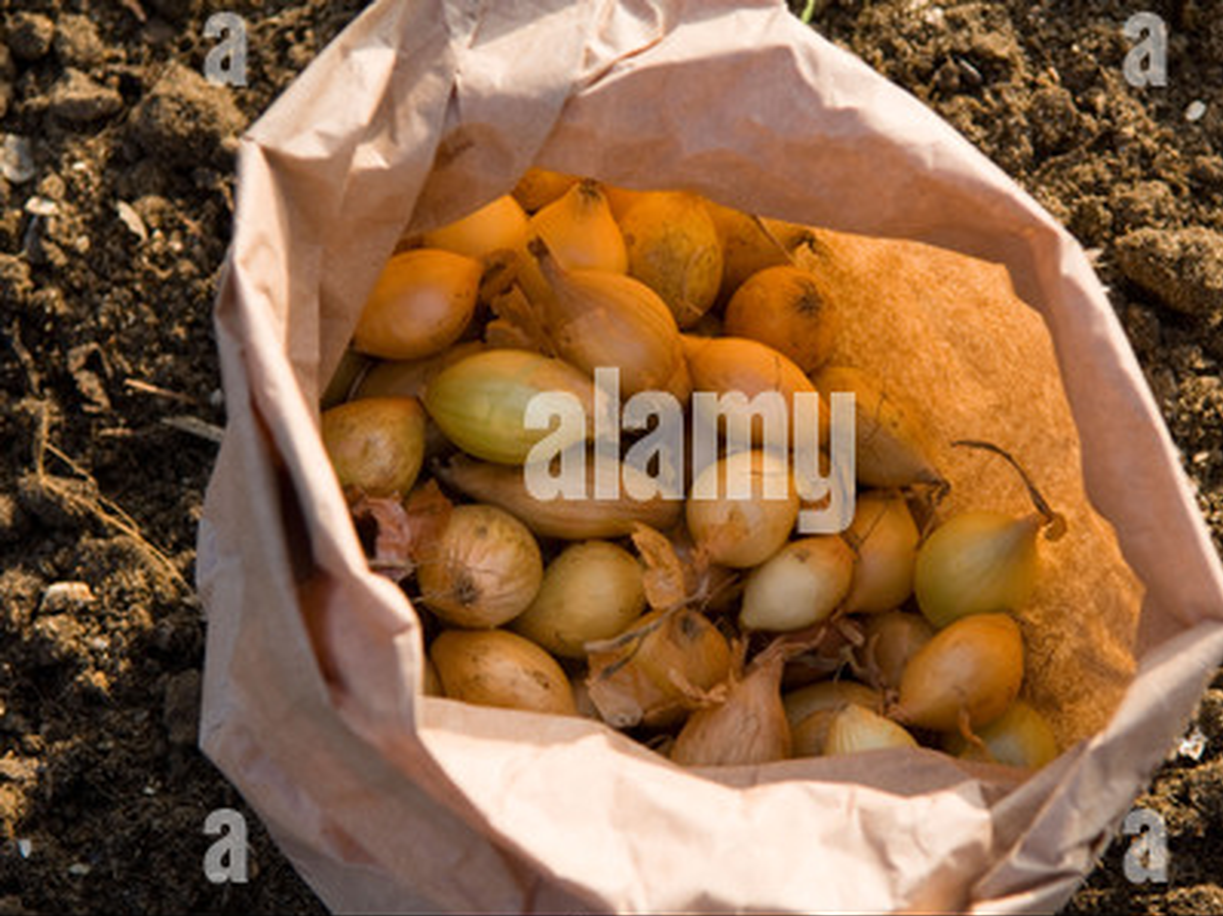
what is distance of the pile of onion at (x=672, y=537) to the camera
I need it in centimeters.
around 39.9 cm
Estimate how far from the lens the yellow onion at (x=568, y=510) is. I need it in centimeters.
around 38.7 cm
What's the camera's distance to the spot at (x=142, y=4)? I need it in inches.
around 17.4 in
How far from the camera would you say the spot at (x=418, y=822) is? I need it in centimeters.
around 33.6 cm
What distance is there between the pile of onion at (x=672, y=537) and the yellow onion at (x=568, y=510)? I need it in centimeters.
around 2.2 cm
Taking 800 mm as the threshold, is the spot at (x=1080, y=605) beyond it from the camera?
no
